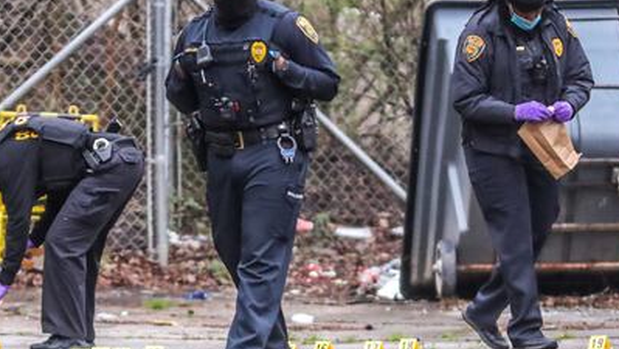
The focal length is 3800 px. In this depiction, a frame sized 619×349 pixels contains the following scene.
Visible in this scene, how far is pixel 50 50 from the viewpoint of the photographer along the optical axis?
26766 millimetres

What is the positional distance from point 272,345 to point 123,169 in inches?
115

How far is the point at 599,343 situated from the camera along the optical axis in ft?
58.7

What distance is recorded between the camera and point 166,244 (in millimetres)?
26764

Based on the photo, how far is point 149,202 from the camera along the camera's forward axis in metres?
26.8

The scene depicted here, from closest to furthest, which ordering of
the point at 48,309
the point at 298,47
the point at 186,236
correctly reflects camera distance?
the point at 298,47
the point at 48,309
the point at 186,236

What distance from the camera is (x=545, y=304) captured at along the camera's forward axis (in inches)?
916

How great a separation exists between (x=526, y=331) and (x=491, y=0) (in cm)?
159

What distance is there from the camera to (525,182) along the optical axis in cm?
1765

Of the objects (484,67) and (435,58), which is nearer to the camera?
(484,67)

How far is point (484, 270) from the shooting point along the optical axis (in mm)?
22714

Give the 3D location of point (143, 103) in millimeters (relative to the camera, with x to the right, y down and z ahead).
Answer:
(-1182, -508, 27038)

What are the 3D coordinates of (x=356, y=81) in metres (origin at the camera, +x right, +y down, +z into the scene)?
(0.35, -0.71, 28.92)

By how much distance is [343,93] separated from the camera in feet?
94.6

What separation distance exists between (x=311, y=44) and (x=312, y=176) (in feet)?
42.8

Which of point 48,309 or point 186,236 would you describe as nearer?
point 48,309

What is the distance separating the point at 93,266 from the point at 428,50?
15.2 ft

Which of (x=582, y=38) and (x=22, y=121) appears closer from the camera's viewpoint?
(x=22, y=121)

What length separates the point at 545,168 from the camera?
17.5m

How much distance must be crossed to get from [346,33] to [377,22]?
25cm

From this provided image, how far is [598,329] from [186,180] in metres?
7.71

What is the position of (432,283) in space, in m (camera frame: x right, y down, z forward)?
(0.77, 0.68, 23.79)

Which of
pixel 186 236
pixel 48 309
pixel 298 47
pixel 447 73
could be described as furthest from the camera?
pixel 186 236
